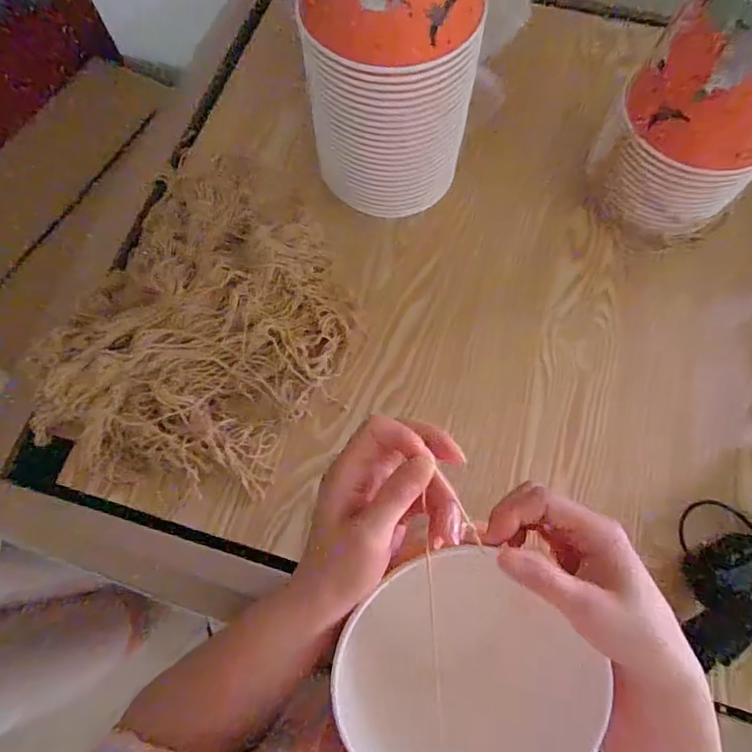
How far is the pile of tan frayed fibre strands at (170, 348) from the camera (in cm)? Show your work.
Edges: (299, 208), (89, 475)
Physical span: about 34.6 cm
Span in pixels = sqrt((299 - 89)^2 + (475 - 208)^2) = 340 px
Focal length: about 500 px
Distance = focal length * physical span / span in pixels = 500 * 34.6 / 340 = 50.9 cm
